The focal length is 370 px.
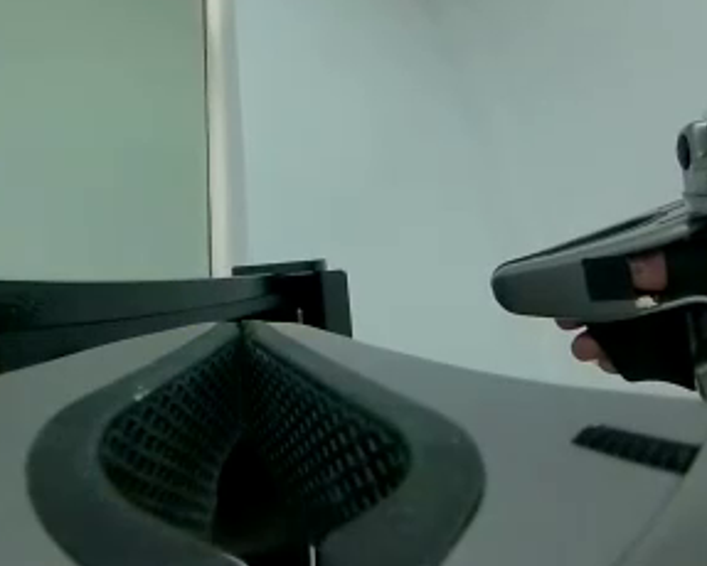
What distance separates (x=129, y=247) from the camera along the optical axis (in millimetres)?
908

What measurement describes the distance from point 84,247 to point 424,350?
1.115m

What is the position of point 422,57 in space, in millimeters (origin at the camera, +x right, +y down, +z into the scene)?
(359, -958, 1481)

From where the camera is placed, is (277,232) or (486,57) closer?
(277,232)

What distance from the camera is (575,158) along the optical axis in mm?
1463

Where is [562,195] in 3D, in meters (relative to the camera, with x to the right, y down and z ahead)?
(0.881, -0.305, 1.526)

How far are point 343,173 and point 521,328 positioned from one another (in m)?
1.038

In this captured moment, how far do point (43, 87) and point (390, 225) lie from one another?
1208mm

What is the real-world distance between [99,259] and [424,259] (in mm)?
1056

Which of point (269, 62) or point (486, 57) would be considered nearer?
point (269, 62)

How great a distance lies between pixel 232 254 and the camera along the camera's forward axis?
101.1cm

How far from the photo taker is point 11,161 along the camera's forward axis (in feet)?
2.256

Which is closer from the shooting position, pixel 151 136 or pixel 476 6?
pixel 151 136

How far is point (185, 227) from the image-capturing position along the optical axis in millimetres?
1006

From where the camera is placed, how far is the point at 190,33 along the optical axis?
99.8cm

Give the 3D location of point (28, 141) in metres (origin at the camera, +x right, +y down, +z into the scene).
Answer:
(-0.878, -0.329, 0.711)

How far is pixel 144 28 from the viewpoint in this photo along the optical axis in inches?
35.11

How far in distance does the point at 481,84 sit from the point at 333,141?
3.226ft

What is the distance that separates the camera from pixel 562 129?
1472mm

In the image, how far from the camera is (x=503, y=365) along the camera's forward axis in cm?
164.6

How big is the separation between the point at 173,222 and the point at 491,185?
1.359 m
